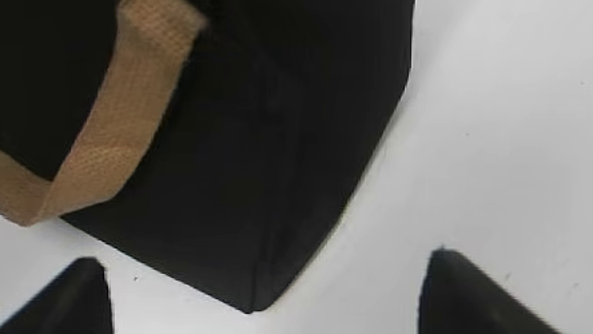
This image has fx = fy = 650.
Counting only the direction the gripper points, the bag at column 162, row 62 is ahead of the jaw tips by 8.9 cm.
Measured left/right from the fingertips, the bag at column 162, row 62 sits 2.9 cm to the left.
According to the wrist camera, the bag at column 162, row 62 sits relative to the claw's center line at 2.3 cm up.
